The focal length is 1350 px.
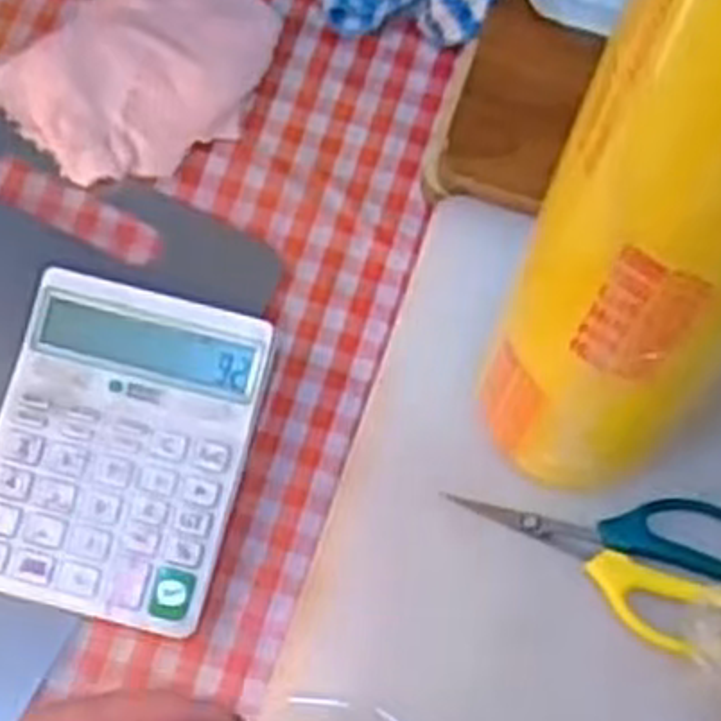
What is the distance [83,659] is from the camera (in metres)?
0.624

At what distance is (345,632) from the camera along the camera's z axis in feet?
2.049

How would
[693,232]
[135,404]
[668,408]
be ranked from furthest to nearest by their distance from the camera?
[135,404] > [668,408] > [693,232]

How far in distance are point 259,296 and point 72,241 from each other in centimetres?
10.6

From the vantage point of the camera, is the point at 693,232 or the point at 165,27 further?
the point at 165,27

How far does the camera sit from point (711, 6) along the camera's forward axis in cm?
39.2

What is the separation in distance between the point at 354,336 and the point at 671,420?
0.185 meters

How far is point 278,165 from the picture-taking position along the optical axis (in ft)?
2.477

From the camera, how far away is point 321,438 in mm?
689

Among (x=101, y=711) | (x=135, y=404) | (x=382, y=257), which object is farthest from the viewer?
(x=382, y=257)

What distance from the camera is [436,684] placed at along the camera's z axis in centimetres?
61.9

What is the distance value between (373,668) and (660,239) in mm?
257

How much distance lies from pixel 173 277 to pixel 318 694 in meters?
0.245

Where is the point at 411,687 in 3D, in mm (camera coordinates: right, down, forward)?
(24, 152, 617)

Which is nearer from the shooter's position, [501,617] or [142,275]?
[501,617]

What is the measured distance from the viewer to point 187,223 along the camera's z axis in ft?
2.422

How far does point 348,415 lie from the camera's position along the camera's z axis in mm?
697

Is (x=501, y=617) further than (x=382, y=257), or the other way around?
(x=382, y=257)

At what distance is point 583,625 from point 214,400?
0.685 ft

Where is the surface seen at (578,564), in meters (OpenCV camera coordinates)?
(0.104, 0.097, 0.640)

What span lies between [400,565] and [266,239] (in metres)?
0.202

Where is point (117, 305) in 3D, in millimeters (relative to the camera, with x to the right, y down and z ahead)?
(-122, -27, 675)

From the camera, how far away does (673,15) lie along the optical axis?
15.81 inches
